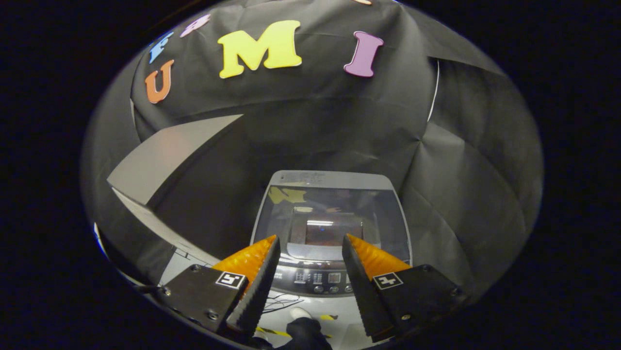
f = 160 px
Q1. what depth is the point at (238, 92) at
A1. 50.9 cm.

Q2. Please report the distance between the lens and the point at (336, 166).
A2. 86.3 cm.

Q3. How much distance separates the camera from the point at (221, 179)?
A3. 26.8 cm.

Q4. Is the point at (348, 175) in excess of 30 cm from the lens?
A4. Yes.

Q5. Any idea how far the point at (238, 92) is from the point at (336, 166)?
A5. 66.0 cm.

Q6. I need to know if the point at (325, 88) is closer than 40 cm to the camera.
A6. No.

